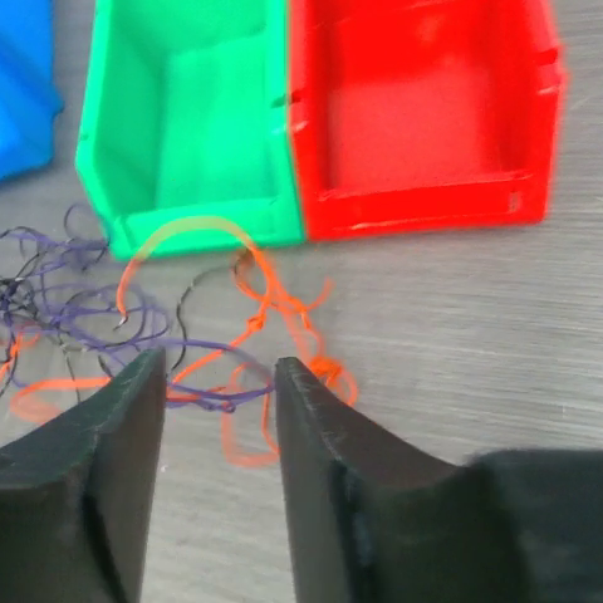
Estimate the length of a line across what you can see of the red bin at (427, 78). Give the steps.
Actual span ~ 12.0 cm
Edges: (289, 119), (558, 119)
Span in the image = 558 - 289 = 269 px
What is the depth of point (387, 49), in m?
0.34
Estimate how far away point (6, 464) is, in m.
0.07
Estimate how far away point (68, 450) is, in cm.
8.0
